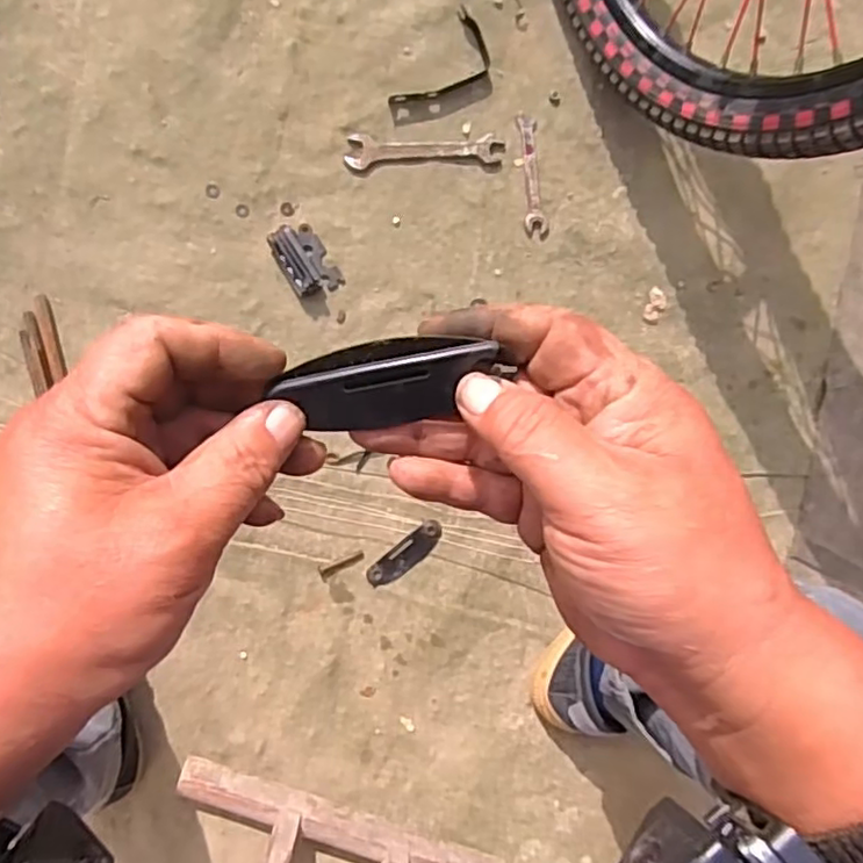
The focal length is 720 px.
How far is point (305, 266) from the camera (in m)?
0.665
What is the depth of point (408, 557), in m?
0.698
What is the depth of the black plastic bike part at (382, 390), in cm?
24.7
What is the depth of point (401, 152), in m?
0.687
